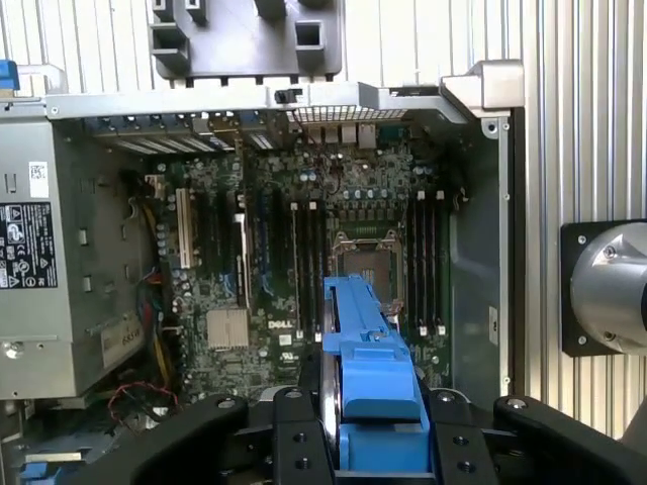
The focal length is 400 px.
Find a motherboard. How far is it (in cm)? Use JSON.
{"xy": [257, 224], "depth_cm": 40.8}
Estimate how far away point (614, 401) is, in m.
0.49
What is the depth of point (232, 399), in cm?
10.7
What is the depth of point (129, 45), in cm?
44.1
